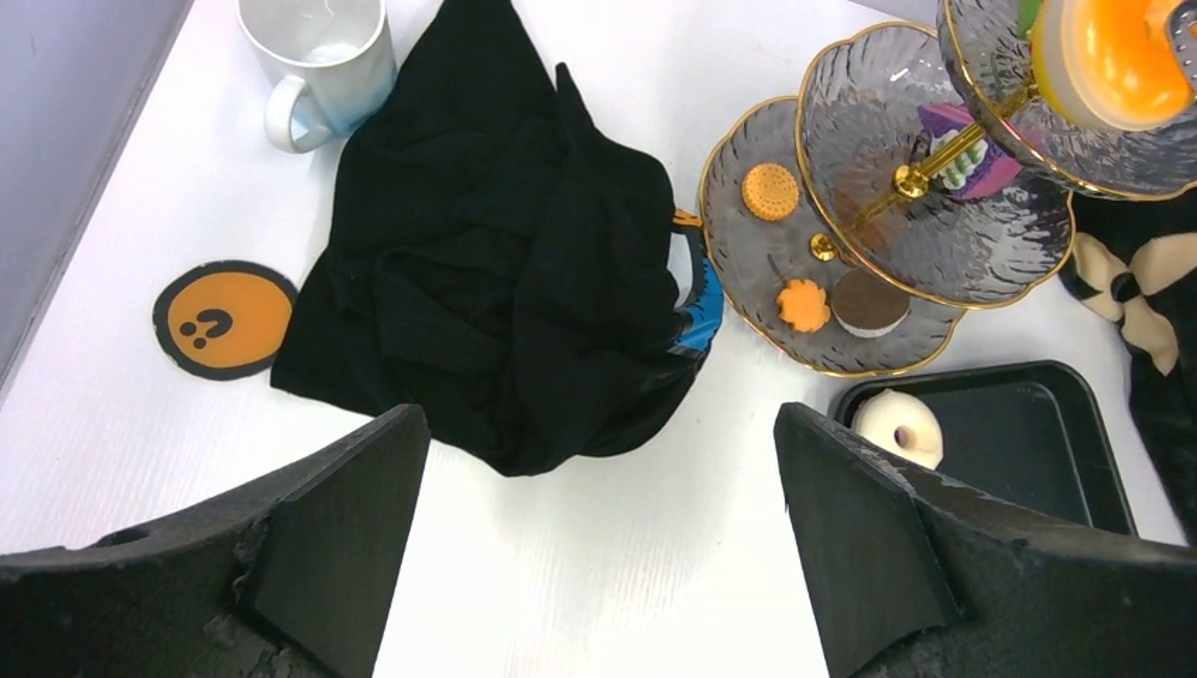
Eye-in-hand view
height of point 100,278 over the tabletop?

Its height is 0.0 cm.

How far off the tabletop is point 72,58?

Its height is 2.2 cm.

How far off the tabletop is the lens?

It's 43.0 cm up.

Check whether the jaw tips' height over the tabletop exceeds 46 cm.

Nope

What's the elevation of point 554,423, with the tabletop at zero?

Its height is 6.2 cm.

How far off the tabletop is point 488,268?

Its height is 5.6 cm.

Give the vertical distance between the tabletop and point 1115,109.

It's 27.6 cm up.

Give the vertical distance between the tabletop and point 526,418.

It's 5.6 cm up.

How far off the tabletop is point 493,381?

Its height is 4.6 cm.

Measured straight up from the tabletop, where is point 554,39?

Its height is 0.0 cm.

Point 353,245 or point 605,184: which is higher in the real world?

Point 605,184 is higher.

